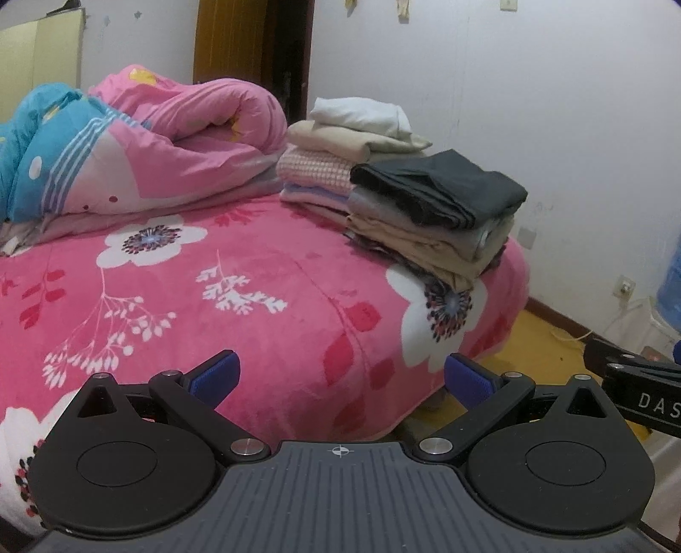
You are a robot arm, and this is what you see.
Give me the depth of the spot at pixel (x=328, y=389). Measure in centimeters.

Depth: 33.7 centimeters.

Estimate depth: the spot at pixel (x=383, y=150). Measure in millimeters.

Approximately 543 millimeters.

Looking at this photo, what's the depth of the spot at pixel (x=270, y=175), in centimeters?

Around 81.0 centimeters.

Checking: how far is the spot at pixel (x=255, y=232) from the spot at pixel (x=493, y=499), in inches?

The distance is about 24.2 inches.

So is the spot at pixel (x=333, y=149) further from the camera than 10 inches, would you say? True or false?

true

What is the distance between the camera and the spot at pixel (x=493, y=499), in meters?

About 0.043 meters from the camera.

